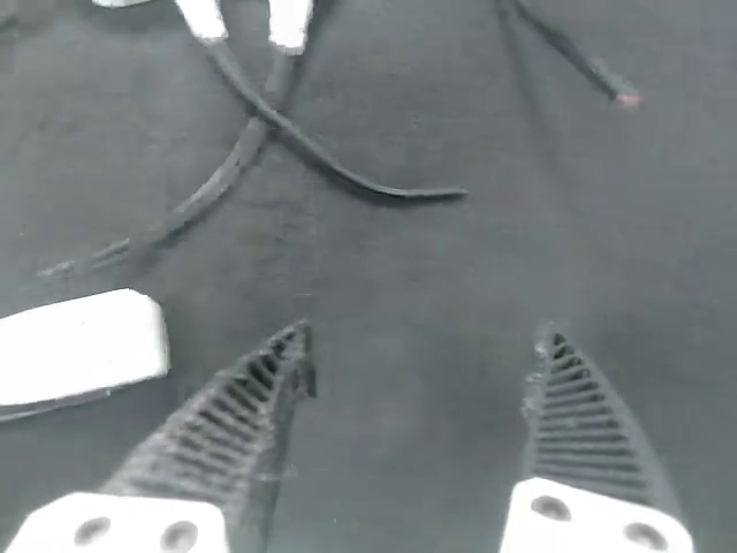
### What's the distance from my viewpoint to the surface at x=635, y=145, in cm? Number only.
22.6

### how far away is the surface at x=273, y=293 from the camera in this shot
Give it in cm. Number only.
20.0

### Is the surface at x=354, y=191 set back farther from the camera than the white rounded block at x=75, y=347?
Yes.

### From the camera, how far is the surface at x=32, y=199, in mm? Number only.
201

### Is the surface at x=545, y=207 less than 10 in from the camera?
Yes.

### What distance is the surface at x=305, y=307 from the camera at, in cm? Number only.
20.0

